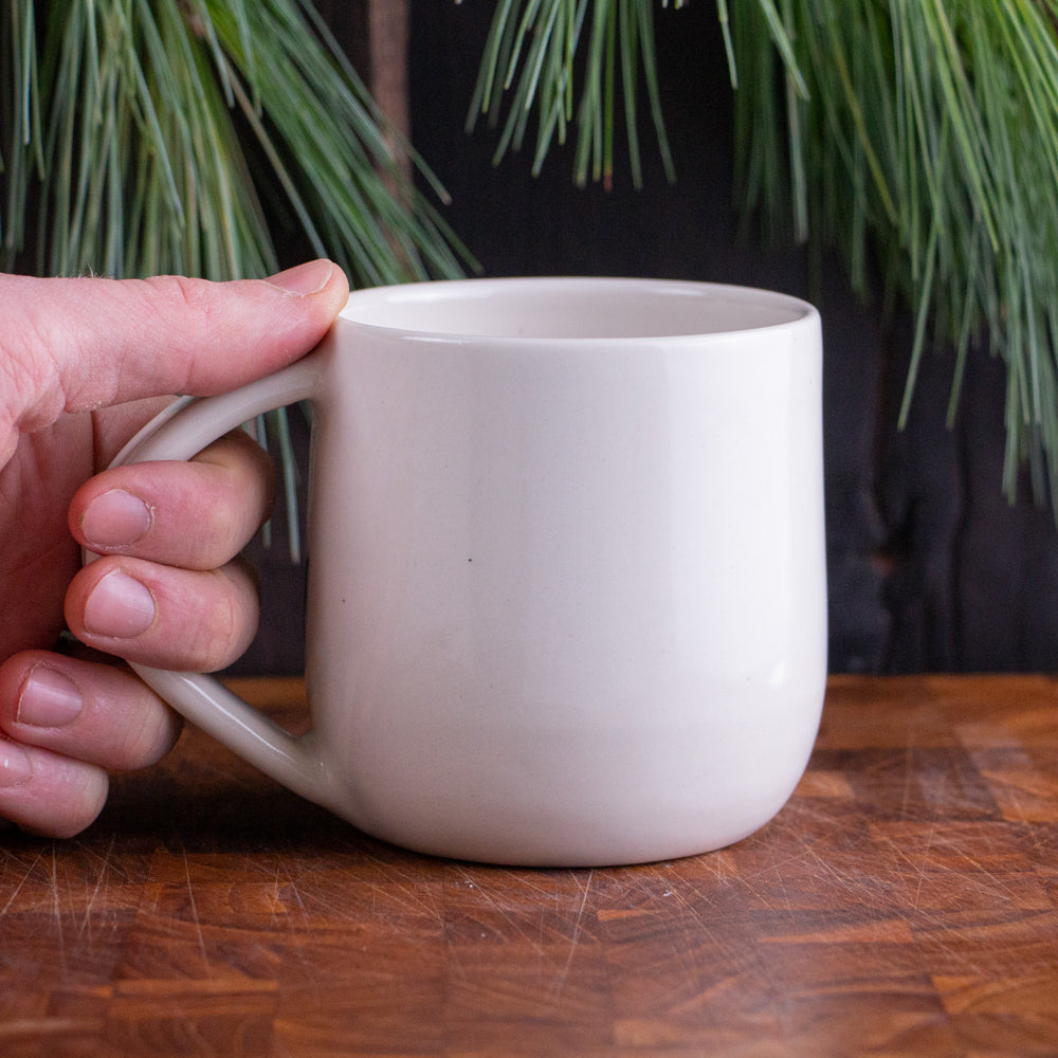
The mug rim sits 380 mm from the camera.
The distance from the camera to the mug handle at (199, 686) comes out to 349 mm.
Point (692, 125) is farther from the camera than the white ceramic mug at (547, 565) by 112 mm.
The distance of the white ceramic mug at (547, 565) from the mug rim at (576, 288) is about 78 mm.
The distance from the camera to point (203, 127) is 396 mm.
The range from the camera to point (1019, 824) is 371 mm.
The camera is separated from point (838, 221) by 435 mm.
